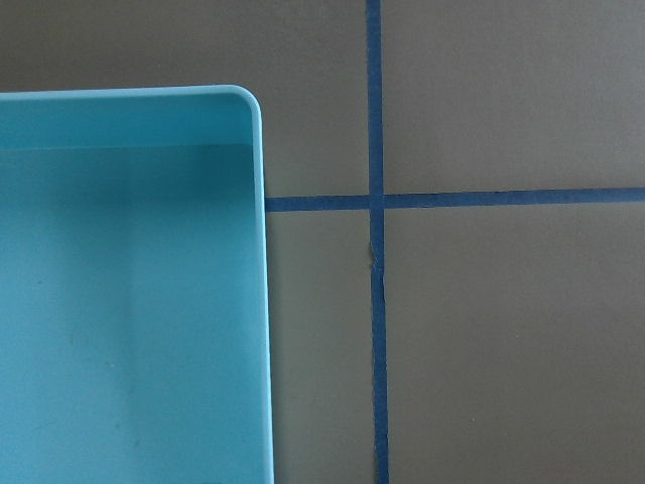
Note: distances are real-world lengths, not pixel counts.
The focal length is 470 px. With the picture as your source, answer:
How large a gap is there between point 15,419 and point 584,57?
0.484 m

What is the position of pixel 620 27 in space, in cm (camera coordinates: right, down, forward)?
(21.5, -15.4, 33.5)

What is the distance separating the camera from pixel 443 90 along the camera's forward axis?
1.094 feet

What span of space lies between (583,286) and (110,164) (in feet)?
1.153

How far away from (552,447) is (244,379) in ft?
0.766

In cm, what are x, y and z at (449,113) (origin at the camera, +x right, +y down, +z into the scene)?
(9.0, -9.1, 33.4)

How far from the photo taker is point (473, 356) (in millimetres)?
341

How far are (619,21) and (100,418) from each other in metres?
0.471

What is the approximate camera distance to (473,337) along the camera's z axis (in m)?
0.340

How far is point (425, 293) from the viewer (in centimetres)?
33.8

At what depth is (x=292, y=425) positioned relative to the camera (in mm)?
338

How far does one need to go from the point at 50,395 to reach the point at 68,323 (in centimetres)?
5.4

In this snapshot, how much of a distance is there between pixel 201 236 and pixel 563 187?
0.264m

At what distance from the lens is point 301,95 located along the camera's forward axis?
0.331 meters

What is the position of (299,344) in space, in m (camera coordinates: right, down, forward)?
(-0.017, 0.075, 0.337)

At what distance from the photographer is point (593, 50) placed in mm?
335

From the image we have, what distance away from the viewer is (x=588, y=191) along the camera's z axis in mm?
339

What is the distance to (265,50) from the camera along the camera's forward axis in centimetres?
32.9
